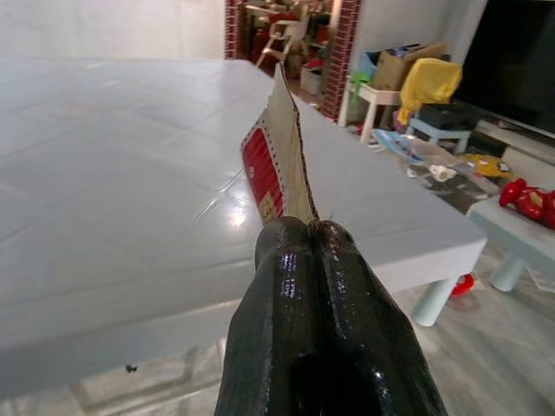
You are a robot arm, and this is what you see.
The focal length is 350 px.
Which sits closer to the camera, the surface at (360, 174) or the surface at (506, 375), in this frame?
=> the surface at (360, 174)
Which sits closer to the camera, the surface at (333, 243) or the surface at (459, 399), in this frame?
=> the surface at (333, 243)
Which sits closer to the camera, the surface at (110, 381) or the surface at (52, 310), in this frame?
=> the surface at (52, 310)
Give the depth of the surface at (206, 385) relative to the camera.
=> 88.4 cm
Distance from the surface at (459, 399) to the surface at (360, 174)?
=> 83.4 cm
From the surface at (52, 310), how far is the surface at (333, 243)?
=> 20.4 cm
How far from the surface at (506, 375) is the surface at (206, 385)?
=> 83.2 cm
